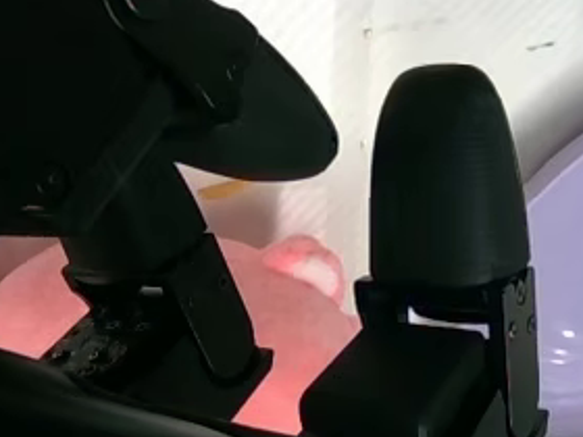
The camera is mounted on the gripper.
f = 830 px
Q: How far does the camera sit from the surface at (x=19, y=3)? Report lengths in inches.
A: 3.2in
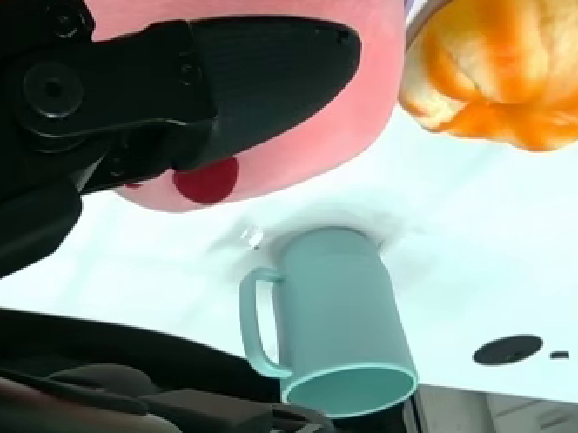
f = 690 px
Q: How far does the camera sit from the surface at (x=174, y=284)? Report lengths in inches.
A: 18.2in
